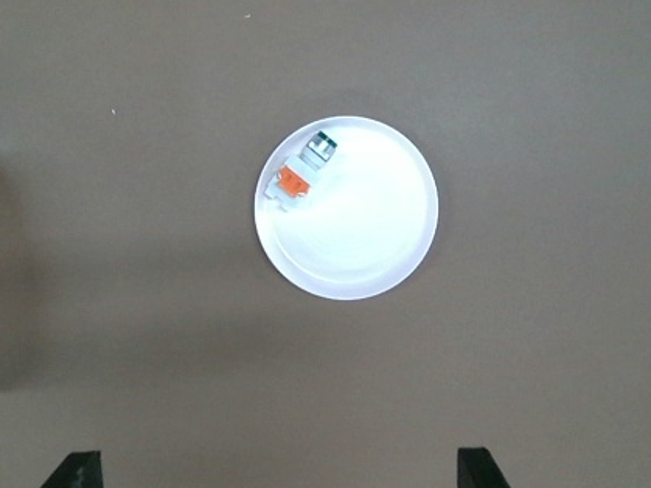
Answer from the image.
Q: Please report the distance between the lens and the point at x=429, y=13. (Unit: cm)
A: 59.7 cm.
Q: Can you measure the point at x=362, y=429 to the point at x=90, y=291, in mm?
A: 325 mm.
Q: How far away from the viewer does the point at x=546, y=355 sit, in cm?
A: 63.5 cm.
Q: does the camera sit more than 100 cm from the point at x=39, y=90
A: No.
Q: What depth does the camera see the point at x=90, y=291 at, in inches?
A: 24.9 in.
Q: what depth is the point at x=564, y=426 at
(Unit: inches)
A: 25.4 in.
